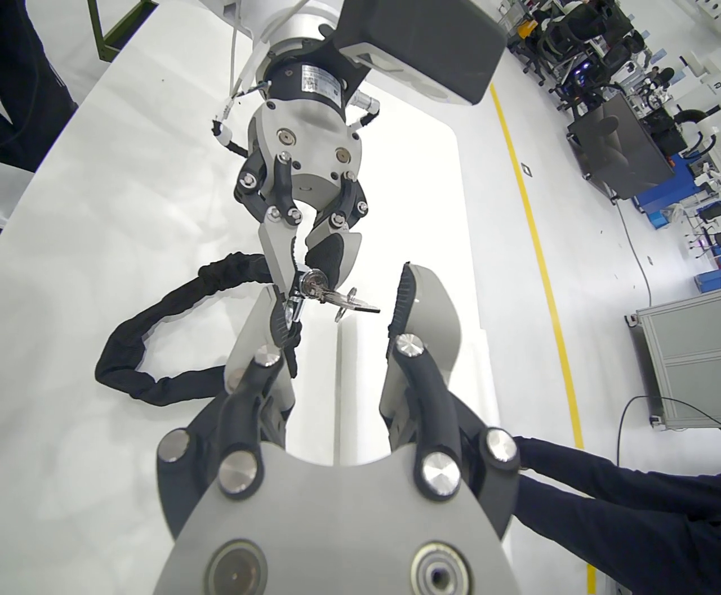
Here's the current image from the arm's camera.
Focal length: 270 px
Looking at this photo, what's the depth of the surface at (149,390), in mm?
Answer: 226
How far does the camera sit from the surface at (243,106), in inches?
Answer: 15.0
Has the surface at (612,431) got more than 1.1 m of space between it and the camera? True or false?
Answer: true
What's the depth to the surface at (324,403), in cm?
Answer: 30.0
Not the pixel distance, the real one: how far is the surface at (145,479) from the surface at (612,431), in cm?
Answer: 254.2
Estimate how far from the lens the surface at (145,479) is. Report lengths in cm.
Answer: 22.3
